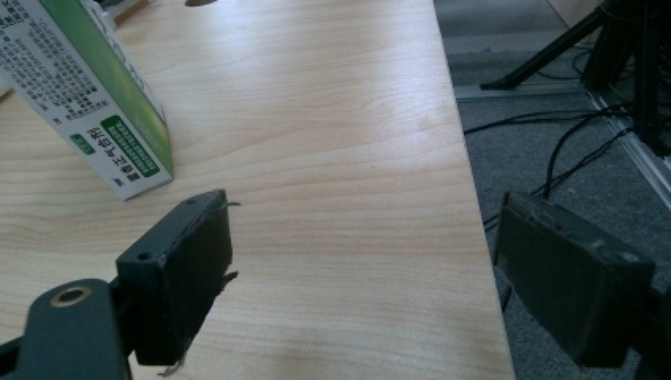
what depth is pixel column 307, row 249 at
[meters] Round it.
About 0.14m.

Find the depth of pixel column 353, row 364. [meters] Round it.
Approximately 0.11m.

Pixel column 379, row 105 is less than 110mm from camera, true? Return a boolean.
False

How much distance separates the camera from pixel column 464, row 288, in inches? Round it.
I'd estimate 5in.

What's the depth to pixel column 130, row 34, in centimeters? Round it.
Looks like 35cm.

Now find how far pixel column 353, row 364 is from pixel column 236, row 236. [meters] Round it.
About 0.07m apart.

